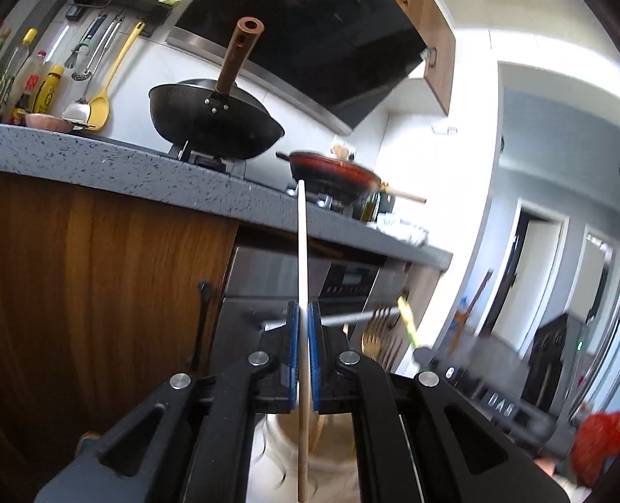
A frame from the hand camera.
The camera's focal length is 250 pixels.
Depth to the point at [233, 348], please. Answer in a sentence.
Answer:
Measured from the camera, the point at [233, 348] is 14.8 in away.
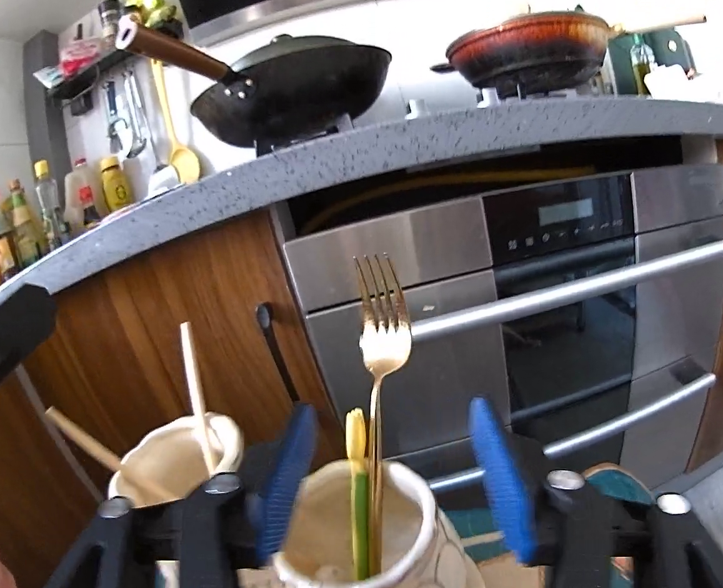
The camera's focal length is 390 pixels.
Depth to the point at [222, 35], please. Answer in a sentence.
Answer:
Measured from the camera, the point at [222, 35] is 29.4 in away.
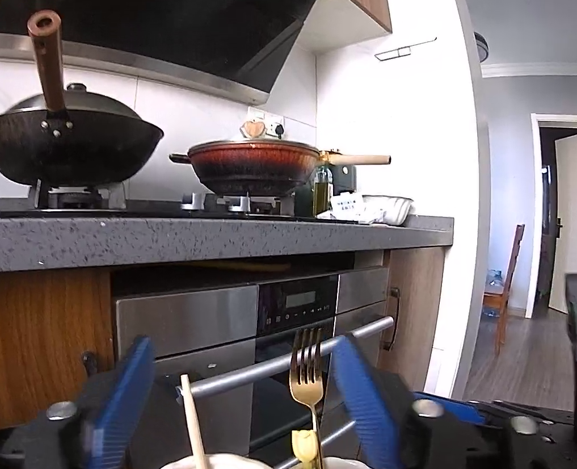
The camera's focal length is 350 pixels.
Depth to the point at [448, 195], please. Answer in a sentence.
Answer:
Measured from the camera, the point at [448, 195] is 42.2 in away.
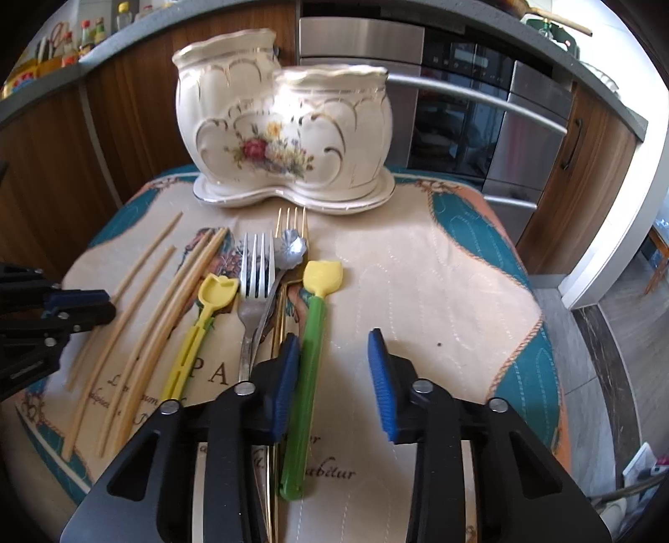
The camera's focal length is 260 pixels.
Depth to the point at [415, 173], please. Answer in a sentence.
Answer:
Measured from the camera, the point at [415, 173] is 10.3 in away.
